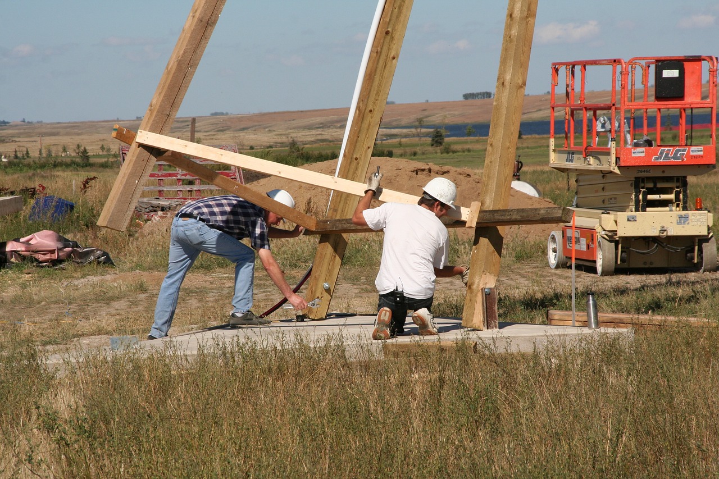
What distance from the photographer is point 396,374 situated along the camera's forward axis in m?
10.3

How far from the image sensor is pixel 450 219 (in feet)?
41.8

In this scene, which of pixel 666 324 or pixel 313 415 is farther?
pixel 666 324

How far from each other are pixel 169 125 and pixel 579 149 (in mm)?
12524

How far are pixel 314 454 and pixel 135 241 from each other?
78.1ft

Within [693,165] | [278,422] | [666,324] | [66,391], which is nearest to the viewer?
[278,422]

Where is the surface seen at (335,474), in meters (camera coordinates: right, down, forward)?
(-0.12, 1.19, 7.46)

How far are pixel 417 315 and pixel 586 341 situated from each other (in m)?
1.39

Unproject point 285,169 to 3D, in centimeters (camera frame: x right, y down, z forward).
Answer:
(-65, -62, 1291)

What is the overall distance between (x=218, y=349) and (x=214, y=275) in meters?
14.0

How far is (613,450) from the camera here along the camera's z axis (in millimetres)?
7687

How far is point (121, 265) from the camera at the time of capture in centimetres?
2662

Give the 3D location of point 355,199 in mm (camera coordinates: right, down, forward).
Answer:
(-36, -399, 14547)

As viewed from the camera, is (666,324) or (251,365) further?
(666,324)

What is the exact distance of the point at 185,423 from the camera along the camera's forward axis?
865cm

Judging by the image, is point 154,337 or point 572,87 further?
point 572,87

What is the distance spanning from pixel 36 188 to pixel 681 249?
25.1 metres

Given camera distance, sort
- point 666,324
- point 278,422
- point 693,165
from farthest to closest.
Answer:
point 693,165 > point 666,324 > point 278,422

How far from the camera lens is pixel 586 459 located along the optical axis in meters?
7.55

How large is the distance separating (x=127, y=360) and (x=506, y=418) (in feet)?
10.8

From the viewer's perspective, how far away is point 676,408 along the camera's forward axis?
28.9 ft

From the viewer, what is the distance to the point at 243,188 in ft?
42.6

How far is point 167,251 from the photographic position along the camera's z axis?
27875 mm
